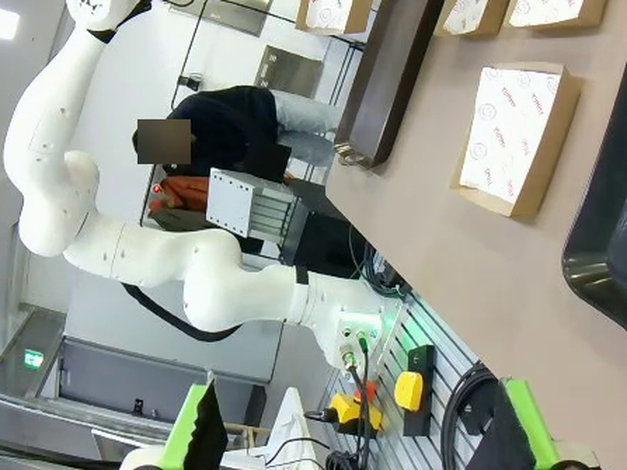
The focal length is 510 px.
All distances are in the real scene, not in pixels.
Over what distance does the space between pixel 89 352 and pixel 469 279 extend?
470.2 cm

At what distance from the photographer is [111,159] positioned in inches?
159.88

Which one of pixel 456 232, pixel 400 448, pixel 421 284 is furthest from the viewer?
pixel 400 448

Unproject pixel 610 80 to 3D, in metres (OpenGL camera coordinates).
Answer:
(0.247, 0.132, -0.364)

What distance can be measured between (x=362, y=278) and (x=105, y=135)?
360.6 centimetres

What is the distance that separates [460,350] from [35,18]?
3.52 m

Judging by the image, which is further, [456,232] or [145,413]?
[145,413]

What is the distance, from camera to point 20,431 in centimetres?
322.8

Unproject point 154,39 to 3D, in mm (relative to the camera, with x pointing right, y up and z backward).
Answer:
(-1317, 1602, -3860)

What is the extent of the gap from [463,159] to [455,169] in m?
0.01

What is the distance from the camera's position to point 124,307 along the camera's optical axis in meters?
4.42

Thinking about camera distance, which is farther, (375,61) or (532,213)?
(375,61)

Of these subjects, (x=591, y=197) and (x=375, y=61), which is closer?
(x=591, y=197)

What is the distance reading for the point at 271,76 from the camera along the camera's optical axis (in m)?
4.08

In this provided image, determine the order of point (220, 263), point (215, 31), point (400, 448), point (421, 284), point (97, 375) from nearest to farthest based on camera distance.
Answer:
point (421, 284)
point (400, 448)
point (220, 263)
point (215, 31)
point (97, 375)

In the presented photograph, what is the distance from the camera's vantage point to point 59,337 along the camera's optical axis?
4315 millimetres

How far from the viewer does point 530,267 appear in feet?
1.38

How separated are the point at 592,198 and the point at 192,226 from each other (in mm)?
3906

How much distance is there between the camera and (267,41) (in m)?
4.00

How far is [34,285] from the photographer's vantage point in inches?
166.67

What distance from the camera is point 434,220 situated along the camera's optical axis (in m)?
0.62

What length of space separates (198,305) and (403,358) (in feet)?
1.25

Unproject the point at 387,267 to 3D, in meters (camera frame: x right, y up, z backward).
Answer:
(0.144, -0.063, -0.984)
